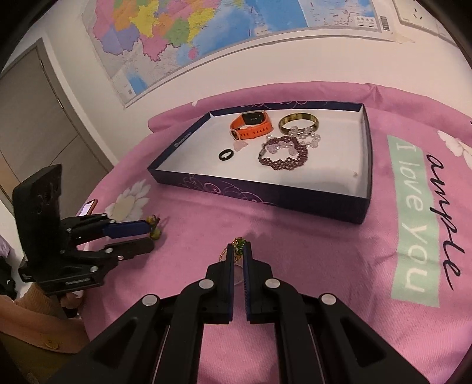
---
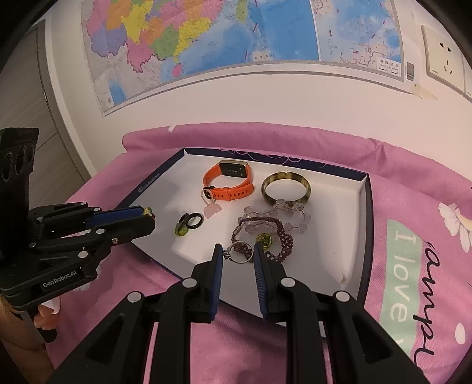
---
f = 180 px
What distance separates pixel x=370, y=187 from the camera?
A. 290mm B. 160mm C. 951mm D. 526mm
B.
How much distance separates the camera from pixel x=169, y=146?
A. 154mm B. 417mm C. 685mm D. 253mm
B.
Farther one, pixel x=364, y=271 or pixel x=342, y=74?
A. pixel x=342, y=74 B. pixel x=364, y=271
A.
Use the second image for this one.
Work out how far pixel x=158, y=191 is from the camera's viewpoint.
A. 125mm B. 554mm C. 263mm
C.
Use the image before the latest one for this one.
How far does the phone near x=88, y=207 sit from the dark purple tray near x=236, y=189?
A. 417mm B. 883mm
A.
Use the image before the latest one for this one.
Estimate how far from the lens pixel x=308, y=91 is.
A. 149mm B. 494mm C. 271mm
C.
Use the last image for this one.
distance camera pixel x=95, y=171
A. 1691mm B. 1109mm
B.
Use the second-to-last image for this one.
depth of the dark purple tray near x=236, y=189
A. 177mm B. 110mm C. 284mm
A.
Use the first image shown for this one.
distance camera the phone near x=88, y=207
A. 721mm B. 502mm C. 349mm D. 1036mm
C.
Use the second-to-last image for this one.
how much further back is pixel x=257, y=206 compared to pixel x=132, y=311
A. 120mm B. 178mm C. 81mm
A.
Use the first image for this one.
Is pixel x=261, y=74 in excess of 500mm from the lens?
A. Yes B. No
B.
